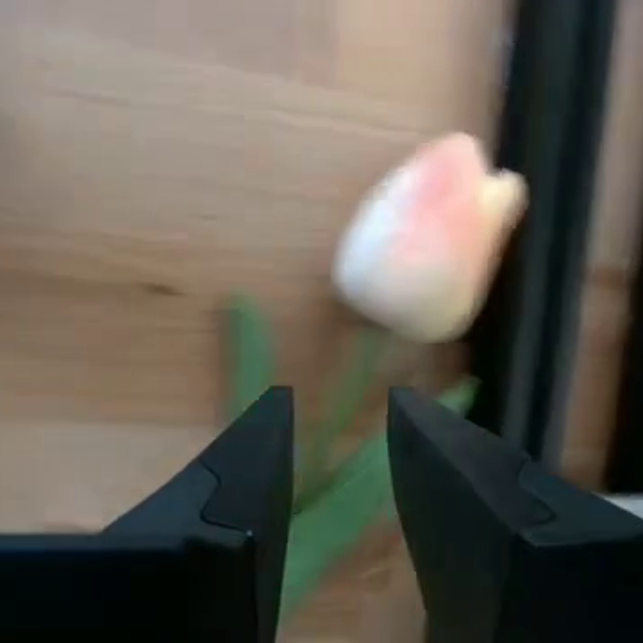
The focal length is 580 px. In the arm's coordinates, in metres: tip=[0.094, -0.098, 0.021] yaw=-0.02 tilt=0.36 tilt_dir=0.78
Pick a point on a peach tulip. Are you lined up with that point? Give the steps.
Peach tulip: pixel (427, 234)
Going straight down, the gripper lands at: (298, 372)
Gap right in the picture ≈ 0.020 m
Gap up in the picture ≈ 0.034 m
Picture right, in the arm's axes = (cos(yaw), sin(yaw)) = (cos(-0.02), sin(-0.02)) = (1.000, -0.020)
Picture up, in the arm's axes = (-sin(yaw), cos(yaw)) = (0.020, 1.000)
Move = gap right × picture right + gap up × picture up = 0.020 × (1.000, -0.020) + 0.034 × (0.020, 1.000) = (0.021, 0.034) m
New position = tip + move = (0.094, -0.098) + (0.021, 0.034) = (0.115, -0.064) m
Length of the move = √(0.021² + 0.034²) = 0.040 m
Lined up (within 0.02 m)? 0.040 ≥ 0.02, so no
